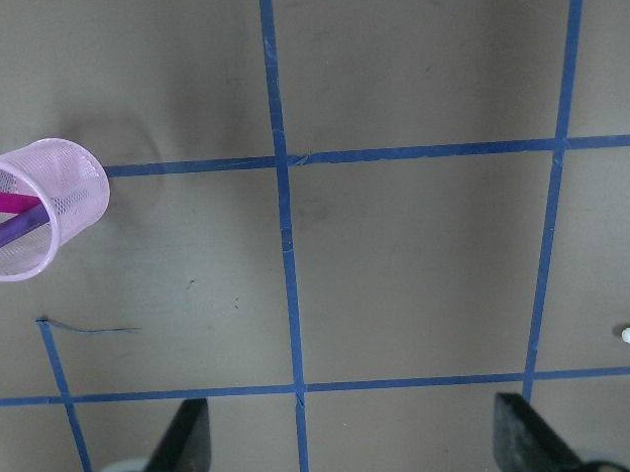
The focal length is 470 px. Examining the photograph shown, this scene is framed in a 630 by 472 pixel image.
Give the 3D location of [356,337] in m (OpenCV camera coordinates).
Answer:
(0.042, 0.102, 0.467)

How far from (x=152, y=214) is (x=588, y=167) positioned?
38.6cm

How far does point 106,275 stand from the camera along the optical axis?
0.442 meters

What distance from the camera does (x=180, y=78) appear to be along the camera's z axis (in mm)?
377

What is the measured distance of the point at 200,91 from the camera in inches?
14.99

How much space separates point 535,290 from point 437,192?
0.143 m

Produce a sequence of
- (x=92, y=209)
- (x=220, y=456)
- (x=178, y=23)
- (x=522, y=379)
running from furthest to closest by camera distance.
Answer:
(x=220, y=456)
(x=522, y=379)
(x=92, y=209)
(x=178, y=23)

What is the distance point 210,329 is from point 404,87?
29.0 centimetres

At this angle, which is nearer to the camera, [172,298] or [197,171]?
[197,171]

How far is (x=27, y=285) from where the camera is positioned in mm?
446

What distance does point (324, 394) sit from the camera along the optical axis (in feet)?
1.616

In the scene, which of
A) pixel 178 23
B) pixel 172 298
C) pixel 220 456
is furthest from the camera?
pixel 220 456

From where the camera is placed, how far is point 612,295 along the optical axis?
44.9cm

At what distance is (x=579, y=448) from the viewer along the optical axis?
520 millimetres

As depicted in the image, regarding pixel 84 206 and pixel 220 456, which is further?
pixel 220 456

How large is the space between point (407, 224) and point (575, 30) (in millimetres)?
203

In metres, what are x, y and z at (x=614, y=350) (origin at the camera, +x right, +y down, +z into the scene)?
(0.306, 0.117, 0.473)

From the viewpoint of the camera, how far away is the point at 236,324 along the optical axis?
461mm

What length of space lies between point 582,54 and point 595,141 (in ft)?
0.242

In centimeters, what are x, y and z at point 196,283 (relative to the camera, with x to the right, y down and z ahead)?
(-11.3, 4.6, 44.5)

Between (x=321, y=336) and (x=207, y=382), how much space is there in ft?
0.430

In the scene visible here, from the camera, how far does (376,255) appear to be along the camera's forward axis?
0.435 meters
